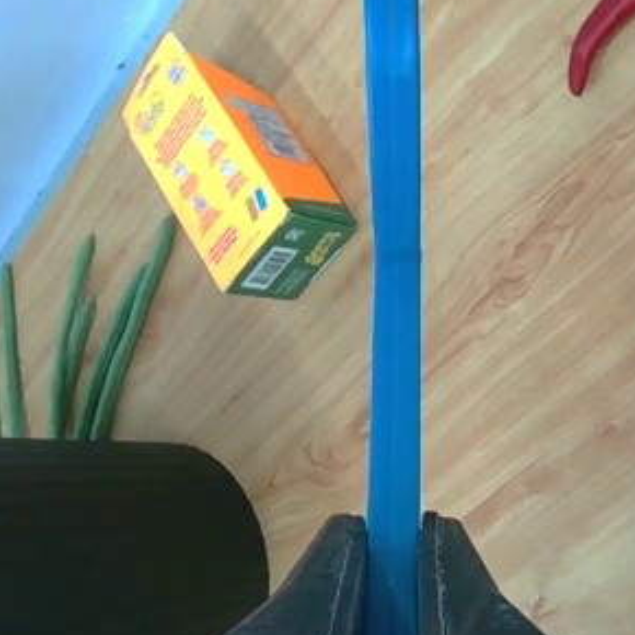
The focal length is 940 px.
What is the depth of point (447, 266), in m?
0.558
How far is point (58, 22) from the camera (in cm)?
68.1
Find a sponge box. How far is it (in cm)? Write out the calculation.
Position in the image: (246, 187)
Endpoints: (149, 57), (309, 282)
Span in the image = √((309 − 149)² + (282 − 57)²) = 276 px
Physical span ≈ 17.8 cm
Depth = focal length × physical span / span in the image = 940 × 17.8 / 276 = 60.6 cm
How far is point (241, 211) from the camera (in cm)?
56.2
